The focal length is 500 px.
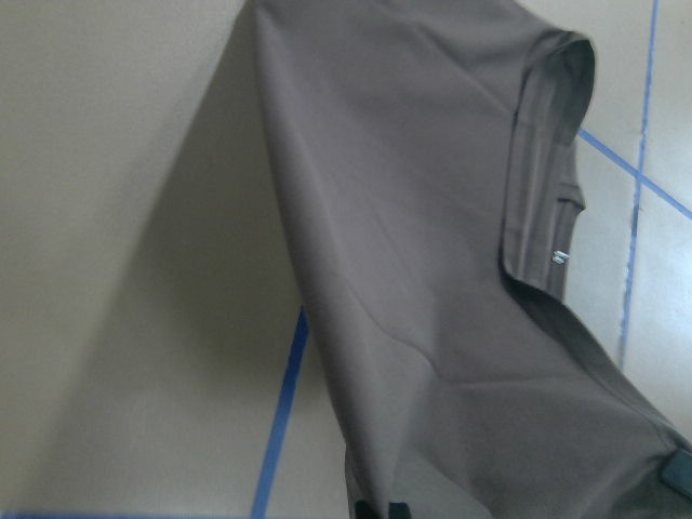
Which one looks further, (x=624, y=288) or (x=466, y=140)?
(x=624, y=288)

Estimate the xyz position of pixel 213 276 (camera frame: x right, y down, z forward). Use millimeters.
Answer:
(-80, 8, 301)

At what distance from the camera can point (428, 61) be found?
1.288 feet

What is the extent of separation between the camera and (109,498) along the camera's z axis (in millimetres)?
265

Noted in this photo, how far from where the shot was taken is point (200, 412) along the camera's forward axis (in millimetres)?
293

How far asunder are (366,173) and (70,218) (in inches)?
7.50

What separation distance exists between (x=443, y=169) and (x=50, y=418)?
313mm

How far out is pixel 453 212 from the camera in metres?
0.406

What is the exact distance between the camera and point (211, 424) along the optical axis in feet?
0.971

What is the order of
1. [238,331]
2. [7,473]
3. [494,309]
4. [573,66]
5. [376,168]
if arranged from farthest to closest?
[573,66] > [494,309] > [376,168] > [238,331] > [7,473]

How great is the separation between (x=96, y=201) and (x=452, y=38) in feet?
0.980

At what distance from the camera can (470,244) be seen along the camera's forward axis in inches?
16.27

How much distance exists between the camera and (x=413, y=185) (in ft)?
1.265

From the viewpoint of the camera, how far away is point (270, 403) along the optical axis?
12.51 inches

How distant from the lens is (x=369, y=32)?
1.189ft

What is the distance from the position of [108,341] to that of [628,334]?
0.537 meters

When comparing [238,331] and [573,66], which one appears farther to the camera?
[573,66]

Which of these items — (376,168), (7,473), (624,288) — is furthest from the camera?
(624,288)

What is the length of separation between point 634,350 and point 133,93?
22.37 inches

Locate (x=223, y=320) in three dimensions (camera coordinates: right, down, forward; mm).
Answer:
(-74, 35, 303)

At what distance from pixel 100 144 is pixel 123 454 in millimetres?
168

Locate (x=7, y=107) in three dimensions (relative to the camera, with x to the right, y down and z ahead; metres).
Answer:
(-0.168, -0.077, 0.248)

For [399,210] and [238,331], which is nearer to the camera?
[238,331]
